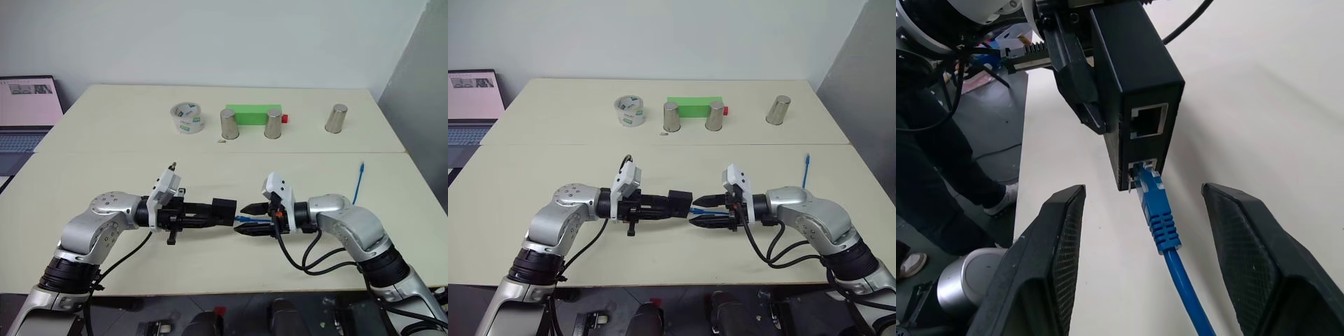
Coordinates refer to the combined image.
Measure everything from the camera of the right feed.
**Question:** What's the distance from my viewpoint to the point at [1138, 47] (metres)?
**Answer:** Approximately 0.096 m.

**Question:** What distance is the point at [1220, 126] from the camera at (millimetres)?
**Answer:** Approximately 225 mm.

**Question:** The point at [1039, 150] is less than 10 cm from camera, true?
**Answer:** No.

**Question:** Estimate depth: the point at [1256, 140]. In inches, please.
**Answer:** Approximately 8.2 in.

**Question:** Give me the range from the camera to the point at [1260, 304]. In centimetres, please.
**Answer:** Approximately 6.4 cm.

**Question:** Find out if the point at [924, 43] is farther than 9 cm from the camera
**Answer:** Yes.

